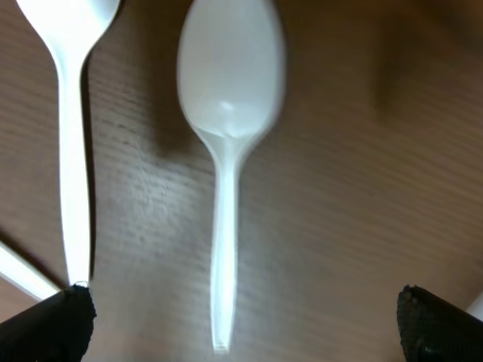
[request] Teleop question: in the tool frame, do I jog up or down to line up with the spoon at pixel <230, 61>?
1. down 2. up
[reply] 2
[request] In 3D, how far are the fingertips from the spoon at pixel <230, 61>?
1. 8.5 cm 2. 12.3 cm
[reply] 1
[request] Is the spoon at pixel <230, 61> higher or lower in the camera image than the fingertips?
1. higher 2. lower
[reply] 1
